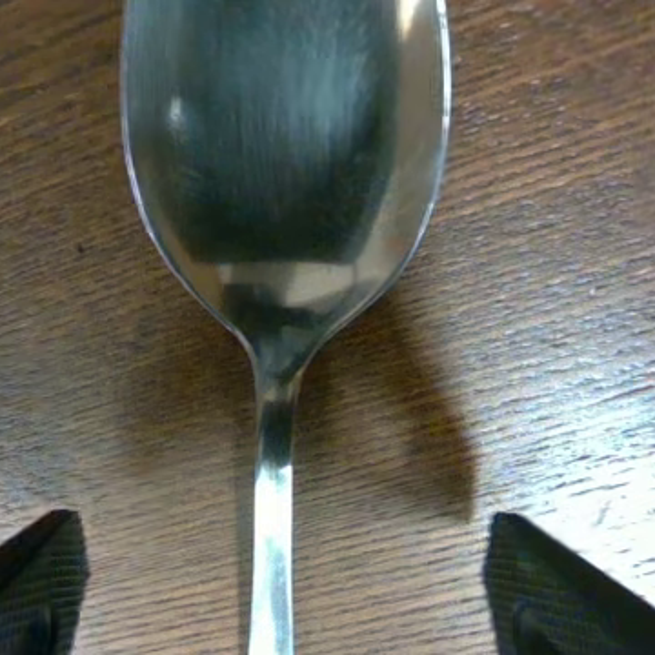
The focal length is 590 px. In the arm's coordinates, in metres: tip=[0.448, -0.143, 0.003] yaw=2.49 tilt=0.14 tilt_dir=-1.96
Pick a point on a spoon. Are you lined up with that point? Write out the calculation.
Spoon: at (286, 93)
Going straight down, the gripper lands at: (279, 512)
Gap right in the image ≈ 0.001 m
Gap up in the image ≈ 0.068 m
Image right, in the arm's axes = (cos(yaw), sin(yaw)) = (cos(2.49), sin(2.49)) = (-0.795, 0.606)
Image up, in the arm's axes = (-sin(yaw), cos(yaw)) = (-0.606, -0.795)
Move = gap right × image right + gap up × image up = 0.001 × (-0.795, 0.606) + 0.068 × (-0.606, -0.795) = (-0.042, -0.053) m
New position = tip + move = (0.448, -0.143) + (-0.042, -0.053) = (0.406, -0.196) m
Distance to move = √((-0.042)² + (-0.053)²) = 0.068 m
Lined up (within 0.02 m)? 0.068 ≥ 0.02, so no
